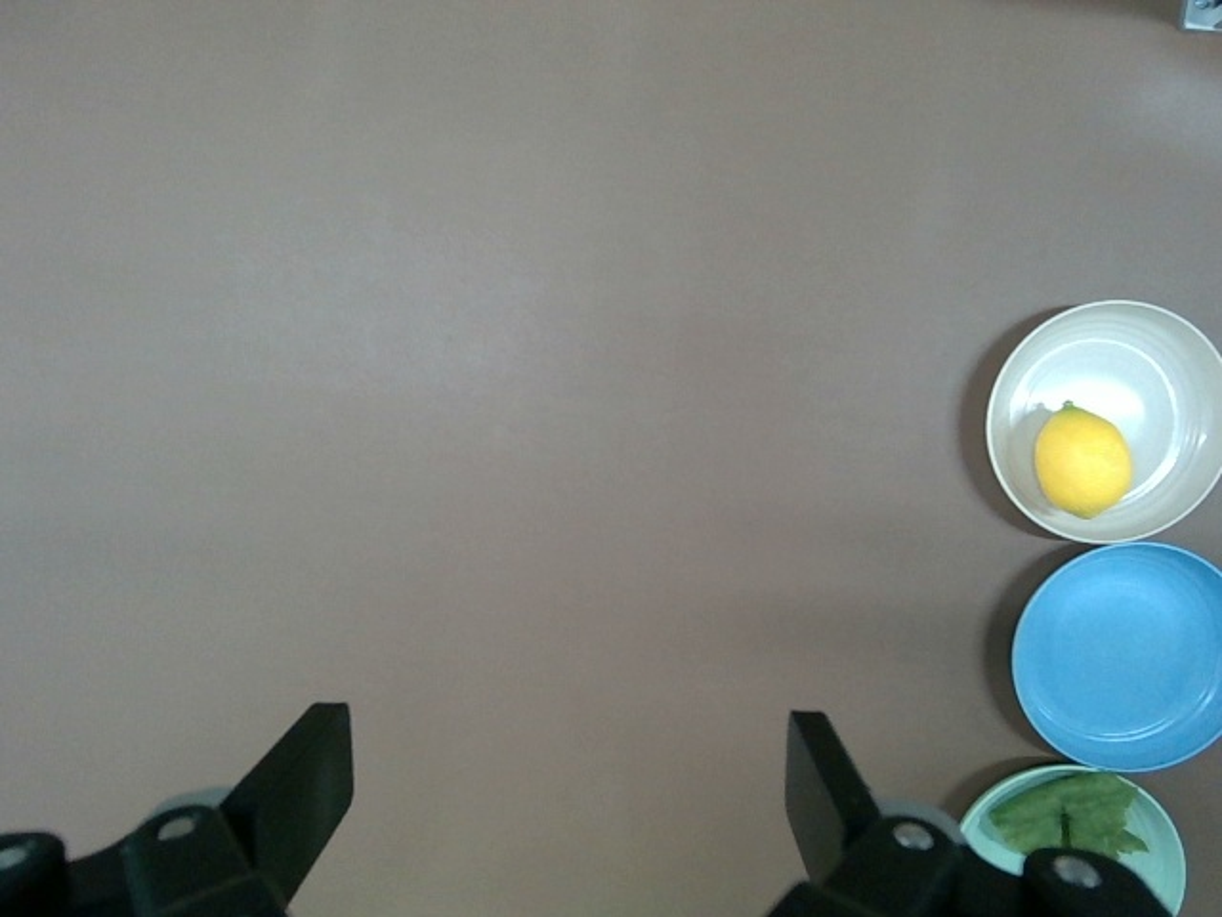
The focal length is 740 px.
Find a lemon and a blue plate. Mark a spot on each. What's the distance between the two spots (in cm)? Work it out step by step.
Lemon: pixel (1083, 463), depth ≈ 56.4 cm
Blue plate: pixel (1117, 639), depth ≈ 63.2 cm
Gap in the image plane ≈ 16.8 cm
Depth gap = 63.2 - 56.4 = 6.8 cm
Straight-line distance = √(gap in the image plane² + depth gap²) = √(16.8² + 6.8²) = 18.1 cm
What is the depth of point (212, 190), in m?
0.634
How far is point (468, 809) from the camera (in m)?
0.676
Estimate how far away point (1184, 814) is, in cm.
64.7
